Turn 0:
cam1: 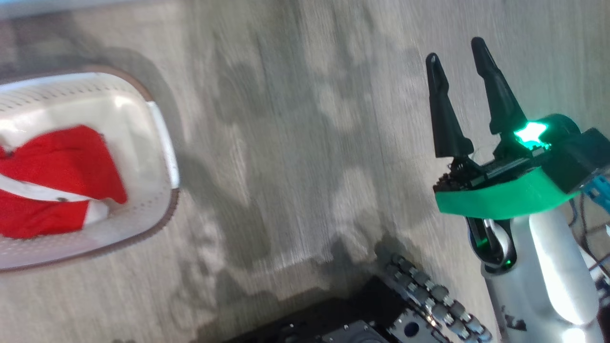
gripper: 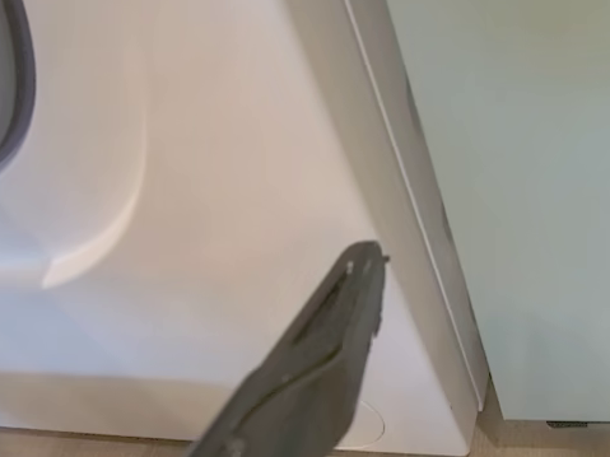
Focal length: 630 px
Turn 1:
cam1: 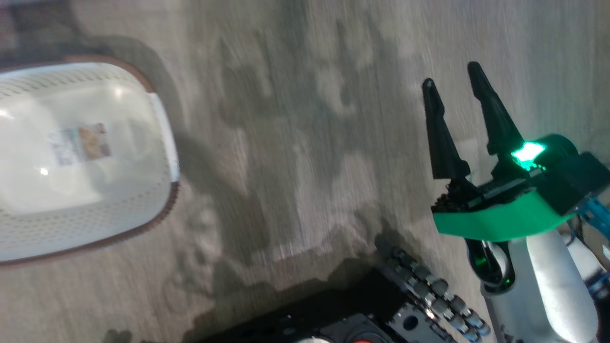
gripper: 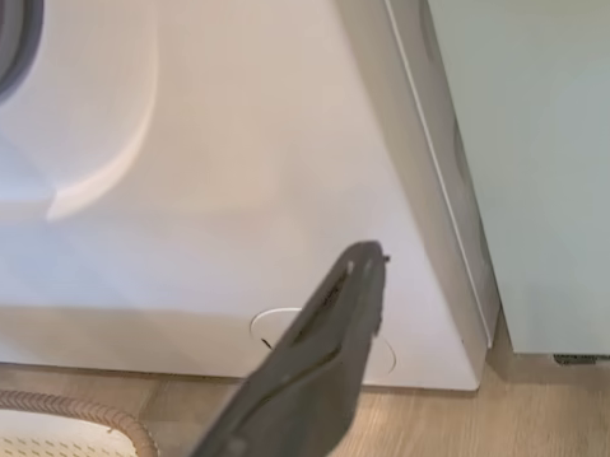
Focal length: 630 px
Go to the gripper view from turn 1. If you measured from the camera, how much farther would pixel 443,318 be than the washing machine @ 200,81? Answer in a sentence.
Pixel 443,318 is 106 mm farther back.

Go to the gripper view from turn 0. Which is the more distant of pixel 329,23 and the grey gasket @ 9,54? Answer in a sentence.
The grey gasket @ 9,54 is more distant.

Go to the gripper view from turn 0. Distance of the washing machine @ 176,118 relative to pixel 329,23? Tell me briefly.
Best guess: 96 mm.

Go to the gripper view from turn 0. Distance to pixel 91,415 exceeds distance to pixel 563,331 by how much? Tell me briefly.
280 mm behind.

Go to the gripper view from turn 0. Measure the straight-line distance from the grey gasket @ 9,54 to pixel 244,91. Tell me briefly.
Somewhere around 133 mm.

